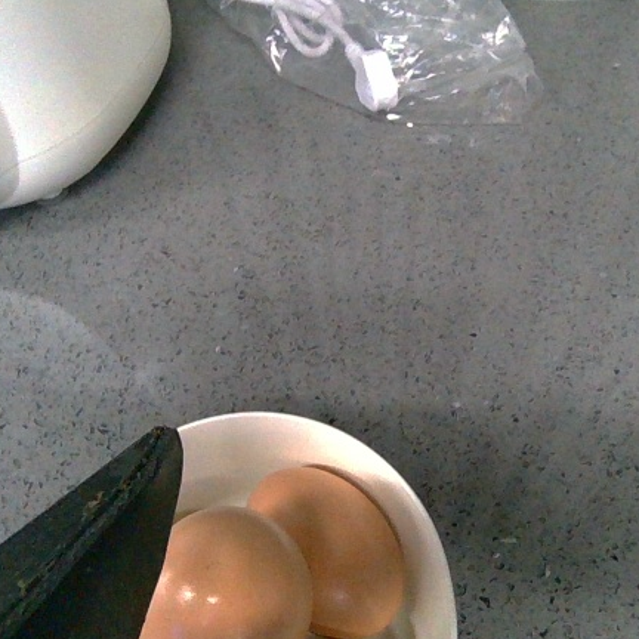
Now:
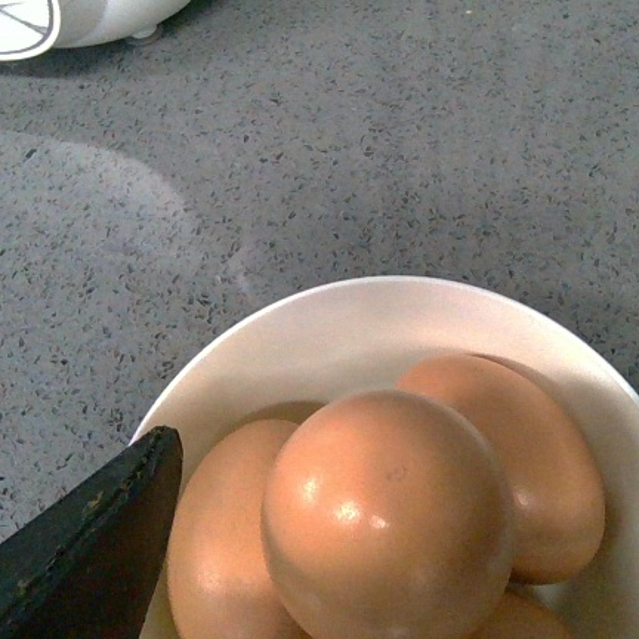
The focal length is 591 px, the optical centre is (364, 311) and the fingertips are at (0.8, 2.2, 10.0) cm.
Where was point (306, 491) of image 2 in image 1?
[165, 577]
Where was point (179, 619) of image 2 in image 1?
out of view
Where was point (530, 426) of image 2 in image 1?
[346, 524]
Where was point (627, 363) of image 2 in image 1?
[439, 458]
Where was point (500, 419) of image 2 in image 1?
[324, 518]
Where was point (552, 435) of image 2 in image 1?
[364, 528]
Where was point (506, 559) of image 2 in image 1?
[300, 627]
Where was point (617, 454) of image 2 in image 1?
[414, 544]
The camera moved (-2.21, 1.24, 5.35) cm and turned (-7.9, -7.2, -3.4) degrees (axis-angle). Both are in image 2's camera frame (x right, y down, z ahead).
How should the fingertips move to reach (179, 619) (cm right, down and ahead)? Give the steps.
Match in image 1: out of view, so can't triangulate
Depth by eye: about 11.7 cm
Right of the camera = (x - centre x) * depth / focal length = (179 - 364) * 11.7 / 591 = -3.7 cm
Down from the camera = (y - centre y) * depth / focal length = (619 - 311) * 11.7 / 591 = 6.1 cm
From the fingertips = (right, down, depth) - fingertips = (-3.7, 6.1, 11.7) - (0.8, 2.2, 10.0) = (-4.5, 3.9, 1.7) cm
If I closed now, would that point be between the fingertips? no
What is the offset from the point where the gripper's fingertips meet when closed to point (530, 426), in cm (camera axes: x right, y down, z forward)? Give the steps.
Match in image 1: (346, 524)
Lens distortion: small
With the camera's turn undone = (346, 524) rotated by (7.9, 7.2, 3.4) degrees = (410, 437)
Shift in x = 410 - 530 = -120 px
Pixels from centre = 410 - 364 = 46 px
Depth = (focal length * move right - pixels from centre * move ahead) / shift = (591 * (-2.21) - 46 * 5.35) / (-120) = (-1306.11 - 246.1) / (-120) = -1552.21 / (-120) = 12.9 cm
Right of the camera = (x - centre x) * depth / focal length = (530 - 364) * 12.9 / 591 = 3.6 cm
Down from the camera = (y - centre y) * depth / focal length = (426 - 311) * 12.9 / 591 = 2.5 cm
From the fingertips = (right, down, depth) - fingertips = (3.6, 2.5, 12.9) - (0.8, 2.2, 10.0) = (2.8, 0.3, 2.9) cm
If I closed now, would that point be between the fingertips? no
